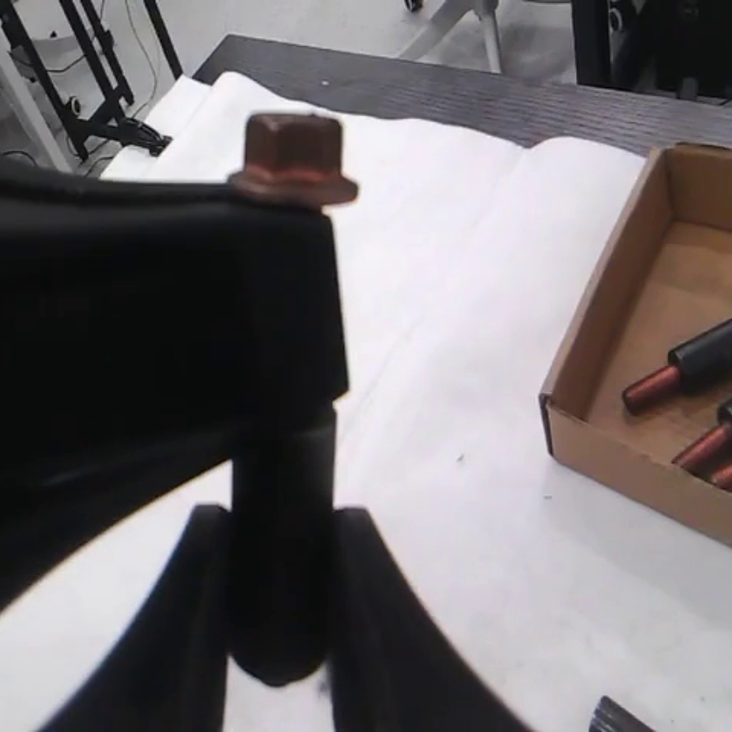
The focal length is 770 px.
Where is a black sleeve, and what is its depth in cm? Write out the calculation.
Position in the image: (285, 563)
Endpoints: (275, 685), (288, 435)
Apparent size = √((288 - 275)² + (685 - 435)²) = 250 px
True size ≈ 3.8 cm
Depth = focal length × true size / apparent size = 770 × 3.8 / 250 = 11.7 cm
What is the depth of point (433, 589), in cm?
34.6
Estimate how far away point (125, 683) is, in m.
0.080
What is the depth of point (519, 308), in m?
0.429
